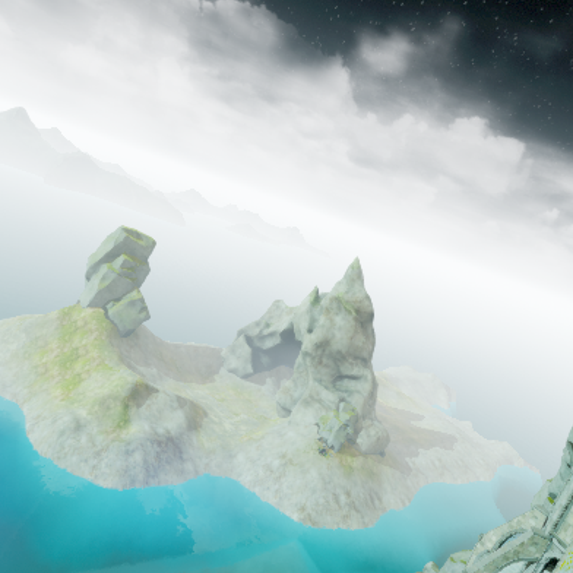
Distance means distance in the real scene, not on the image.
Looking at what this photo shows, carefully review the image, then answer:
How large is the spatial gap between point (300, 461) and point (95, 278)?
46.3 metres

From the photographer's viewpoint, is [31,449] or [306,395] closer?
[31,449]

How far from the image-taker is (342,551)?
58.5m

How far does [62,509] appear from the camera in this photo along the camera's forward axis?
52.5 meters

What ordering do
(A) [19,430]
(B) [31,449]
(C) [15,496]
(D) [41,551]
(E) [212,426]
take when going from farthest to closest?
(E) [212,426], (A) [19,430], (B) [31,449], (C) [15,496], (D) [41,551]

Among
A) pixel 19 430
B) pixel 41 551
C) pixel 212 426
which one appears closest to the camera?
pixel 41 551

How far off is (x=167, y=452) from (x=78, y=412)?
13.0 meters

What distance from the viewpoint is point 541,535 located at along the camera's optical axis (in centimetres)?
3298

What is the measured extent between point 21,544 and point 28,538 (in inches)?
33.1

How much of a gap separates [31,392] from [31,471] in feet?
49.2

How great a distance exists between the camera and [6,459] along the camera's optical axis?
58.4m

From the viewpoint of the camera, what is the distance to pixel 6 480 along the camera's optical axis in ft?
183

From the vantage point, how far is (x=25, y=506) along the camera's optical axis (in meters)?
52.7

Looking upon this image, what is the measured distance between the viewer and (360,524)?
62.4 m

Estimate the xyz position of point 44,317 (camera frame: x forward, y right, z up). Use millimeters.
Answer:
(78042, -39607, -5910)

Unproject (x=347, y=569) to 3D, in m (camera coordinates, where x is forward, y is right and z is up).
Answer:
(56.82, 8.01, -37.64)

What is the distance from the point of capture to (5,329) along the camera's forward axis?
253 ft

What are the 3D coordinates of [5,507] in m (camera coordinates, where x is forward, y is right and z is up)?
(52.16, -32.70, -26.04)

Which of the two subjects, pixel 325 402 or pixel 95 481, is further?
pixel 325 402

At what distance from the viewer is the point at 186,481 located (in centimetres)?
6096

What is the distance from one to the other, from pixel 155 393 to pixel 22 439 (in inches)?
702

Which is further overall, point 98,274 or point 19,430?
point 98,274

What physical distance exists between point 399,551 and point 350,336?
34.0 meters
